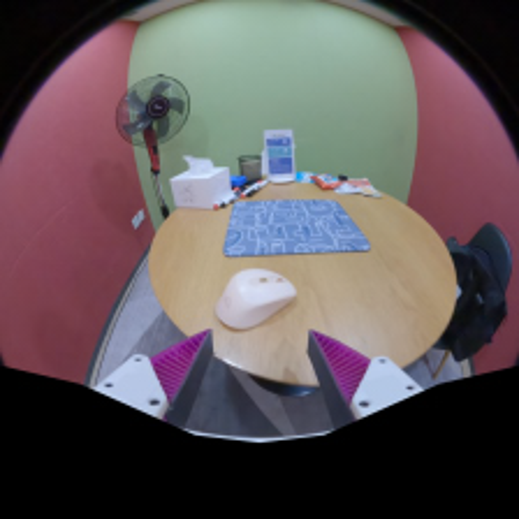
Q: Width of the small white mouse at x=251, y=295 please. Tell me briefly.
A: I'd put it at 93 millimetres.
